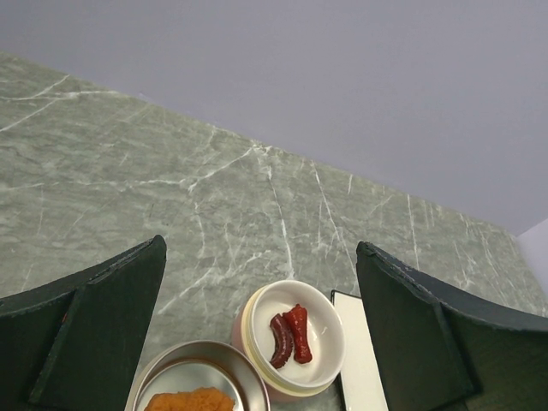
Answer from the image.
Tell me if the surface at (164,93) is beyond 80cm from the camera.
Answer:
no
Please tell me the depth of the surface at (505,85) as seen from the camera. Use centimetres.
Answer:
The surface at (505,85) lies at roughly 55.4cm from the camera.
What's the z-distance of the metal bowl from the camera, in centimetres?
Answer:
The estimated depth of the metal bowl from the camera is 30.7cm.
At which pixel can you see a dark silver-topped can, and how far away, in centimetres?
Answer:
I can't answer that: there isn't a dark silver-topped can in the photo.
